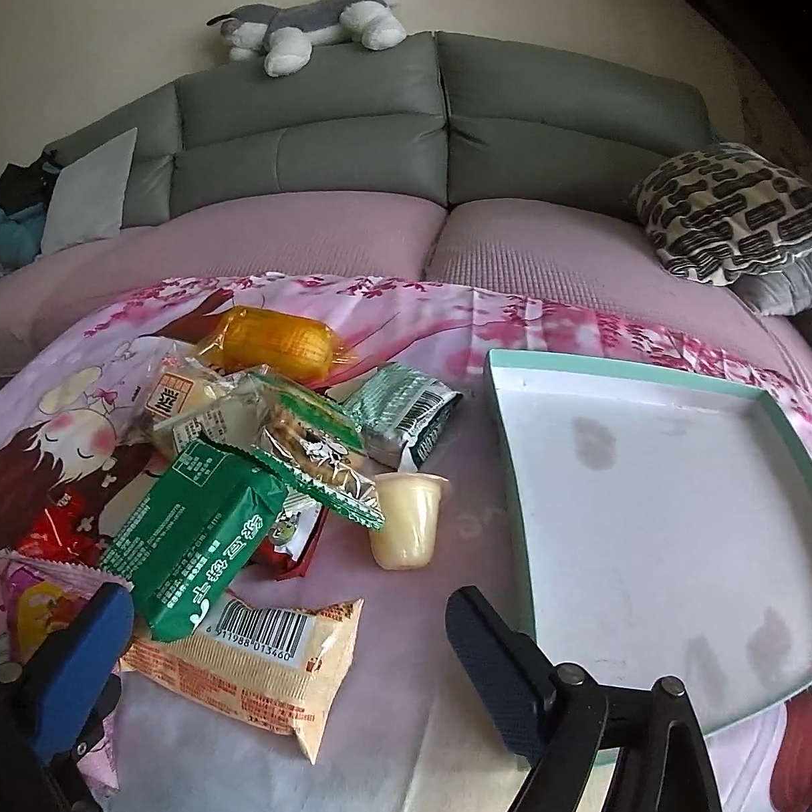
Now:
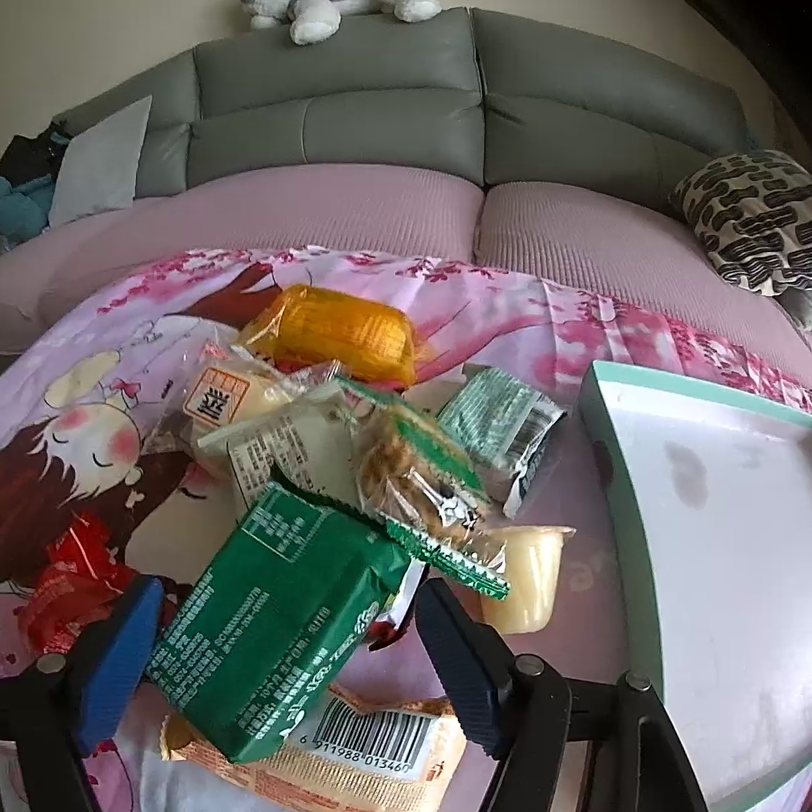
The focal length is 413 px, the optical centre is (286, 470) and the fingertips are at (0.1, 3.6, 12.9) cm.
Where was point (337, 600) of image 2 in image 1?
[228, 508]
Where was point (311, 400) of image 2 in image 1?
[237, 393]
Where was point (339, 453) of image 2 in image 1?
[249, 425]
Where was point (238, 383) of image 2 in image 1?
[185, 383]
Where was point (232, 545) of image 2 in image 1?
[164, 478]
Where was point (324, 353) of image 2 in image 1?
[258, 359]
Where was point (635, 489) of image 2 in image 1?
[510, 448]
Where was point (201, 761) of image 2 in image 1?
[141, 666]
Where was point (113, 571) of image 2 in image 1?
[76, 539]
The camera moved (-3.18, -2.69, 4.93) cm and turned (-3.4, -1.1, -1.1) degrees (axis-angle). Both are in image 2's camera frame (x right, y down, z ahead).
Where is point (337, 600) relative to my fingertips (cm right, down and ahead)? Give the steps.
In image 1: (228, 508)
Lens distortion: small
Without the rotation = (228, 508) rotated by (3.4, 1.1, 1.1) degrees = (236, 482)
Shift in y = 482 - 600 = -118 px
Pixels from centre = 482 - 470 = 12 px
Depth = (focal length * move down - pixels from centre * move ahead) / shift = (413 * (-2.69) - 12 * 4.93) / (-118) = (-1110.97 - 59.16) / (-118) = -1170.13 / (-118) = 9.9 cm
Right of the camera = (x - centre x) * depth / focal length = (337 - 286) * 9.9 / 413 = 1.2 cm
Down from the camera = (y - centre y) * depth / focal length = (600 - 470) * 9.9 / 413 = 3.1 cm
Offset = (right, down, depth) - fingertips = (1.2, 3.1, 9.9) - (0.1, 3.6, 12.9) = (1.1, -0.5, -3.0) cm
Between the fingers? maybe
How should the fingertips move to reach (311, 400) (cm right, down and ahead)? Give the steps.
In image 1: (237, 393)
Lens distortion: small
Without the rotation = (237, 393) rotated by (3.4, 1.1, 1.1) degrees = (246, 367)
Shift in x = 246 - 311 = -65 px
Pixels from centre = 246 - 286 = -40 px
Depth = (focal length * move right - pixels from centre * move ahead) / shift = (413 * (-3.18) - (-40) * 4.93) / (-65) = (-1313.34 - (-197.2)) / (-65) = -1116.14 / (-65) = 17.2 cm
Right of the camera = (x - centre x) * depth / focal length = (311 - 286) * 17.2 / 413 = 1.0 cm
Down from the camera = (y - centre y) * depth / focal length = (400 - 470) * 17.2 / 413 = -2.9 cm
Offset = (right, down, depth) - fingertips = (1.0, -2.9, 17.2) - (0.1, 3.6, 12.9) = (0.9, -6.5, 4.3) cm
Between the fingers? no
